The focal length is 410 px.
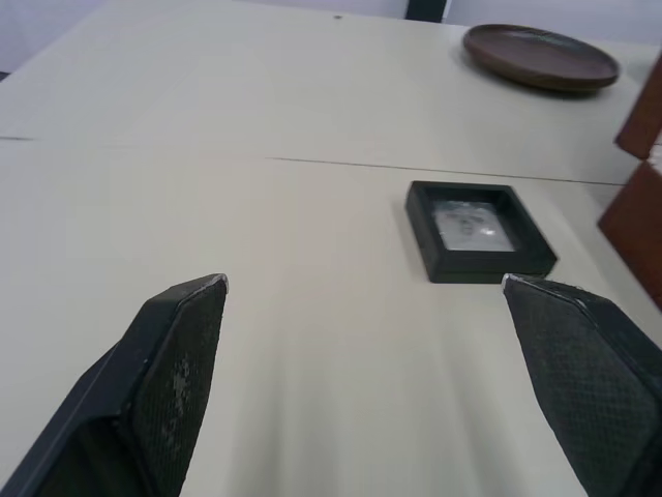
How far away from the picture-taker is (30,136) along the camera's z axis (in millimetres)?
288

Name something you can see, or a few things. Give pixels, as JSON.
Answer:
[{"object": "brown plate", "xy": [539, 56]}]

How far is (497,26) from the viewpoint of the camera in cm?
54.9

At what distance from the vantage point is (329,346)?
18.5 centimetres

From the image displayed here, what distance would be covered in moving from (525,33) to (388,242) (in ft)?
1.569

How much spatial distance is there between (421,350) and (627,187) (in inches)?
6.73

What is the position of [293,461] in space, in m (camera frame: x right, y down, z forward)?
(-0.014, 0.079, 0.148)

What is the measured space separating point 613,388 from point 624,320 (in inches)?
0.48

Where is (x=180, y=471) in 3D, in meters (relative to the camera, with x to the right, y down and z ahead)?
(-0.026, 0.038, 0.069)

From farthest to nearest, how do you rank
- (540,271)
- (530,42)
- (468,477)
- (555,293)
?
(530,42)
(540,271)
(468,477)
(555,293)

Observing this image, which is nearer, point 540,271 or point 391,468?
point 391,468

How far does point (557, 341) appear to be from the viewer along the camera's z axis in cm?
7.8

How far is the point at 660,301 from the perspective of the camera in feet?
0.713

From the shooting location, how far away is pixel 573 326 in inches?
2.88

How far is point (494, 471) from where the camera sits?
0.152 meters

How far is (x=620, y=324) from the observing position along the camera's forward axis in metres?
0.068

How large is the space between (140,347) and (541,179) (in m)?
0.320

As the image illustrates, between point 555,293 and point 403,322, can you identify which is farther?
point 403,322
